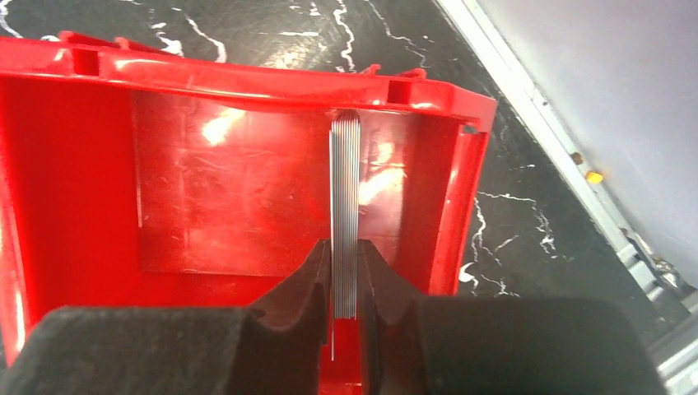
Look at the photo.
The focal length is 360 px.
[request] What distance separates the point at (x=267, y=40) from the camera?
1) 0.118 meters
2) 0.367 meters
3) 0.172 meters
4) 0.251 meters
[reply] 3
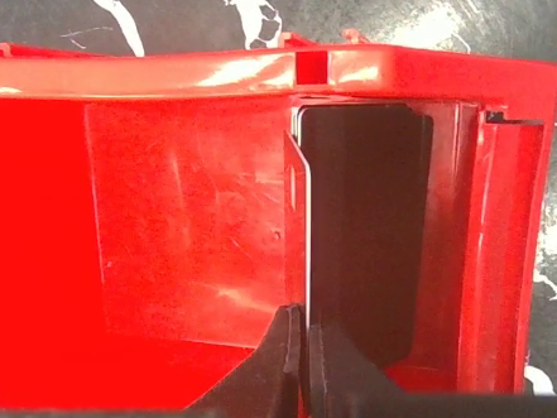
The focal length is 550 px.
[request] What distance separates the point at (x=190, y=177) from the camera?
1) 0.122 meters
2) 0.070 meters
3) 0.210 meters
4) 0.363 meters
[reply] 3
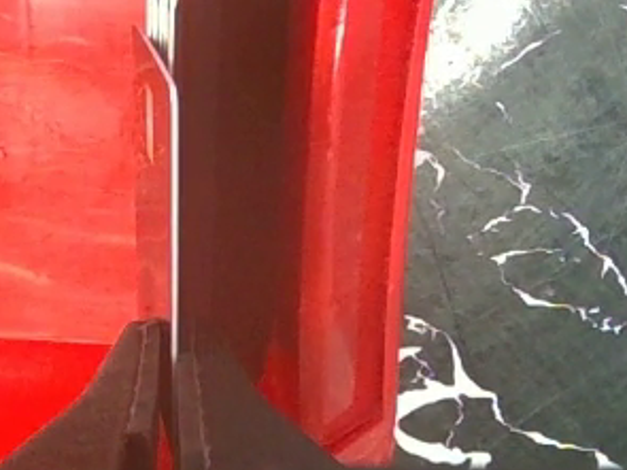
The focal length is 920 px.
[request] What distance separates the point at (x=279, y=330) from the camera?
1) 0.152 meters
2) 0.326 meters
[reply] 1
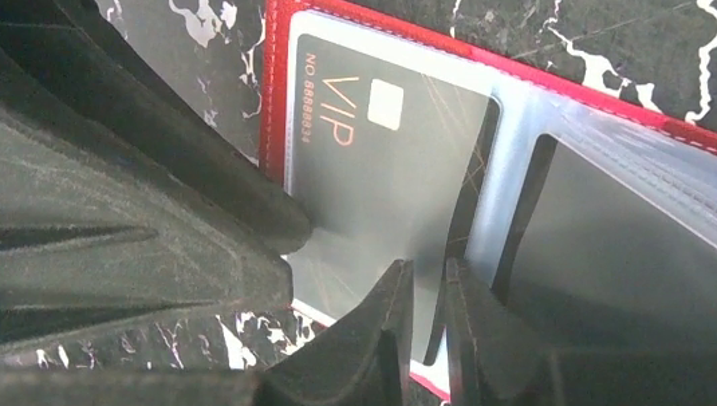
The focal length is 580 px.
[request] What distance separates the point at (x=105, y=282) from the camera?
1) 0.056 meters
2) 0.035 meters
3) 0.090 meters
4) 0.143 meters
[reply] 4
